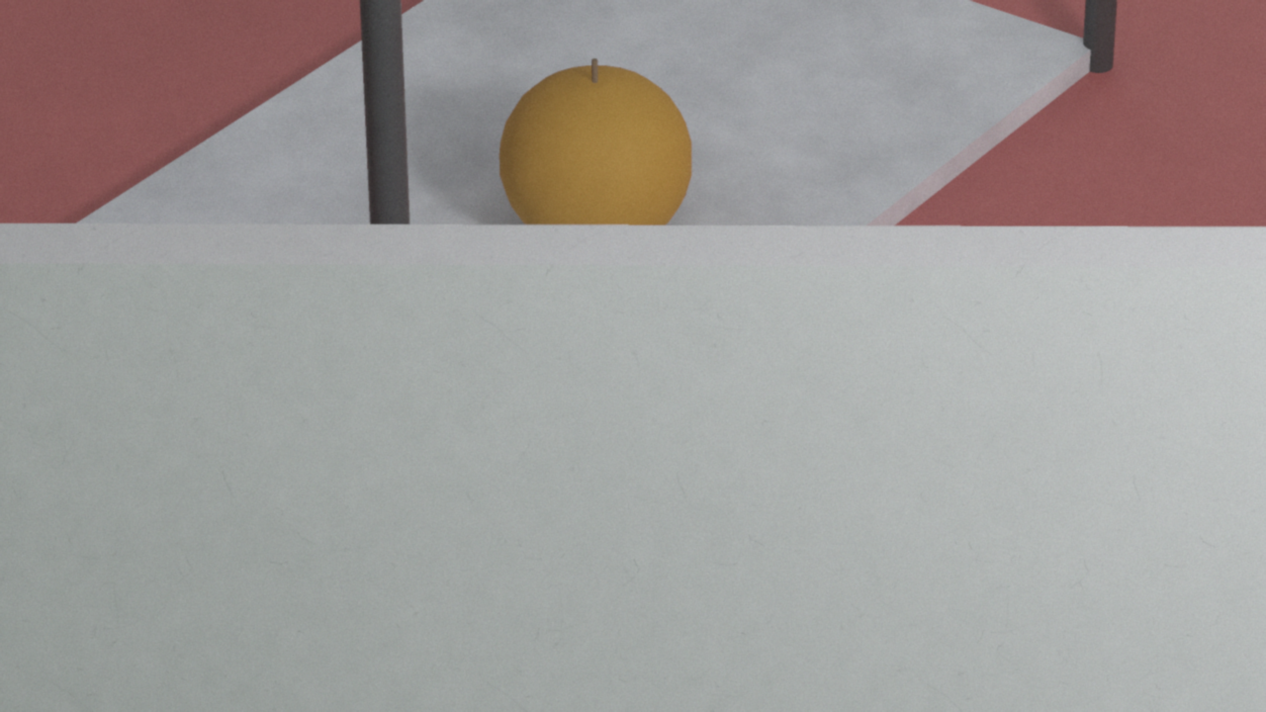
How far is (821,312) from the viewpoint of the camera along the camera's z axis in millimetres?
1162

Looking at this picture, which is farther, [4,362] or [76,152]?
[76,152]

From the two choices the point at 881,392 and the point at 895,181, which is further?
the point at 895,181

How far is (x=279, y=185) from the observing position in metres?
1.866

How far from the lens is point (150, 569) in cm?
121.3

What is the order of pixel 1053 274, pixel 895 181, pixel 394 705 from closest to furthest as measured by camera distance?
pixel 1053 274 < pixel 394 705 < pixel 895 181

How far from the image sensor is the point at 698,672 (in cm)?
123.0

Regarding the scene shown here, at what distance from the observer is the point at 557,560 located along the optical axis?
1.209 metres

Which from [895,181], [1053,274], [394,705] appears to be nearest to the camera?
[1053,274]

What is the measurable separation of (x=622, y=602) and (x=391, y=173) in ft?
1.119

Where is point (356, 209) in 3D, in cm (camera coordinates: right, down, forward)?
(-11.7, -6.2, 185.0)

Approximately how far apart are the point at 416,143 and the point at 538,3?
0.134m

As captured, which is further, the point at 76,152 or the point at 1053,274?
the point at 76,152

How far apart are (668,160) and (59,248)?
2.116ft

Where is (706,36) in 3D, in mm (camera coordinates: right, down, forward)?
(33, -144, 1971)

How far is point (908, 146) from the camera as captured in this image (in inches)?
74.40

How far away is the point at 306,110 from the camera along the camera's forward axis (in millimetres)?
1919

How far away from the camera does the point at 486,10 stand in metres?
1.992

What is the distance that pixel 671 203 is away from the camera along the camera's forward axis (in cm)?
179.4

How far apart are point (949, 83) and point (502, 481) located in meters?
0.776

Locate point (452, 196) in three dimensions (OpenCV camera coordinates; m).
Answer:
(-0.077, -0.068, 1.858)

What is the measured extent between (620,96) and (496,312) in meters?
0.628

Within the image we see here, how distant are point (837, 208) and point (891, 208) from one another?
0.023m
